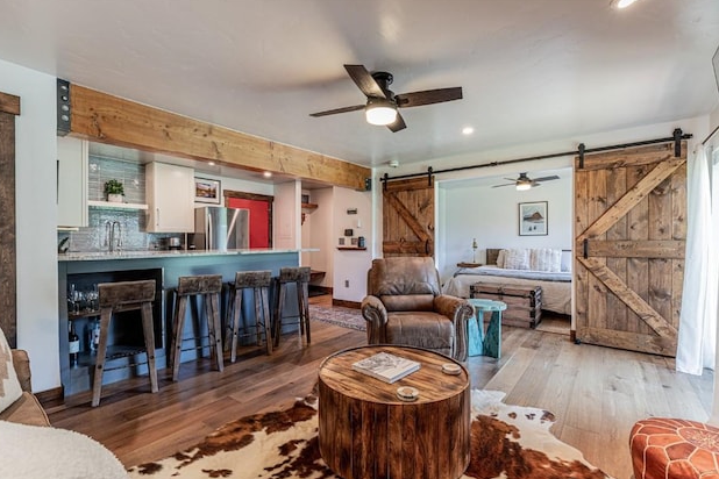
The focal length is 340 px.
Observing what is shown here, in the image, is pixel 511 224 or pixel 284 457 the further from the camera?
pixel 511 224

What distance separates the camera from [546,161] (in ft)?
14.2

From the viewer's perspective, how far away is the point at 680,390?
279 centimetres

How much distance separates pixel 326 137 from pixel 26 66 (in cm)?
261

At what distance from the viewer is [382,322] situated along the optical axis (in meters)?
3.09

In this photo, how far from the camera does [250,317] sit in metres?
4.02

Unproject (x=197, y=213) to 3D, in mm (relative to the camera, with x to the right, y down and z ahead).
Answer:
(-2564, -413, 5394)

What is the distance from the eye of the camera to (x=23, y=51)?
223 cm

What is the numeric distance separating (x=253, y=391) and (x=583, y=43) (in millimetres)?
3371

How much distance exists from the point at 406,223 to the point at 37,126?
14.5 feet

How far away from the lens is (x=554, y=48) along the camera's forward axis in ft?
7.24

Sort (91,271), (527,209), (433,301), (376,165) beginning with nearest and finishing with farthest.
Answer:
(91,271) < (433,301) < (376,165) < (527,209)

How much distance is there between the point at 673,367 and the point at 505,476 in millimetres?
2744

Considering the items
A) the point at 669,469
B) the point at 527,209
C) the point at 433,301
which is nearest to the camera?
the point at 669,469

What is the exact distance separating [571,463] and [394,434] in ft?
3.51

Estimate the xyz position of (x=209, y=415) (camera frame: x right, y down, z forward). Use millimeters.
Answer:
(-1033, 1216, 2352)

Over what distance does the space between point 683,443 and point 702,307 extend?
2.39m

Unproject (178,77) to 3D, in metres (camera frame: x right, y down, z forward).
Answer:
(-1.36, -1.22, 2.57)

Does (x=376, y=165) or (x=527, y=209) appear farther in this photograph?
(x=527, y=209)

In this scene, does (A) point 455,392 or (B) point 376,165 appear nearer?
(A) point 455,392

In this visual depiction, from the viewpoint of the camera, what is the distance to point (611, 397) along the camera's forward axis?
8.69ft

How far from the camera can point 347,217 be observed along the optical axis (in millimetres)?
6231

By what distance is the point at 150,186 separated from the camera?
4.99 meters
